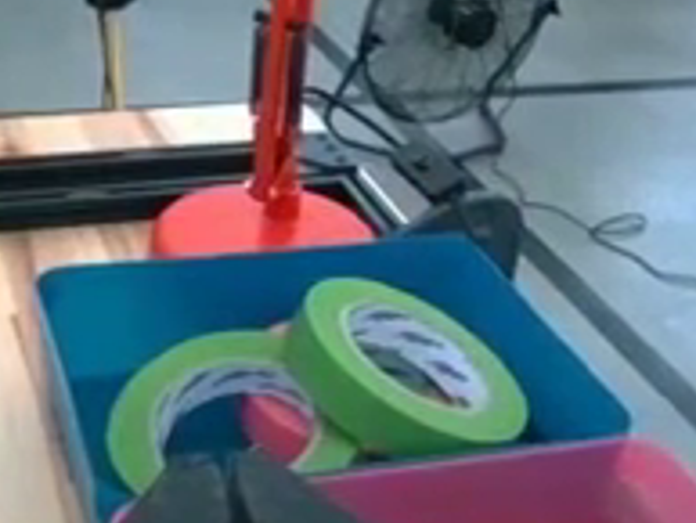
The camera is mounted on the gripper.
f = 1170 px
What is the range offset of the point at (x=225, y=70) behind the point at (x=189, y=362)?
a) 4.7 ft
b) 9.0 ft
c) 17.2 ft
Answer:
b
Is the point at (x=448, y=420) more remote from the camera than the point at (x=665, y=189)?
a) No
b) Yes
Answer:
a
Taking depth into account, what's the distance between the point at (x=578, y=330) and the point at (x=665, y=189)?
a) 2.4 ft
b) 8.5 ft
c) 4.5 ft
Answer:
a
